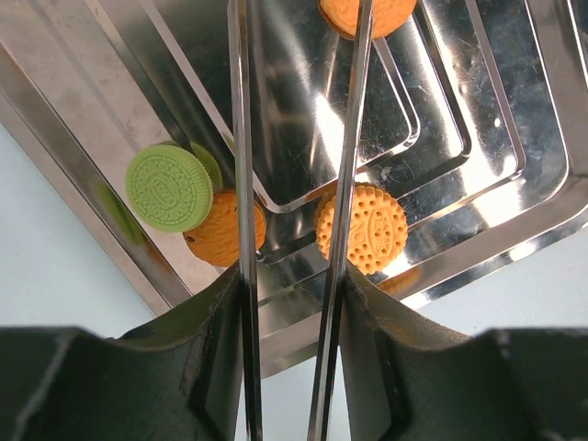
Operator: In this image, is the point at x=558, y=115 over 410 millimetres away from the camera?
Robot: No.
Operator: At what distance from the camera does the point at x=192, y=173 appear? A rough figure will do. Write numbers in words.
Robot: One hundred sixty-nine millimetres.
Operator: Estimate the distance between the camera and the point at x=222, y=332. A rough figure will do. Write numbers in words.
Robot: Ninety-two millimetres.
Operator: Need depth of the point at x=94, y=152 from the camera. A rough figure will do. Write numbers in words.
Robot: One hundred eighty millimetres.
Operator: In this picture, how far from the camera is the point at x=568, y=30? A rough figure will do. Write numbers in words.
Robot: One hundred sixty-four millimetres.
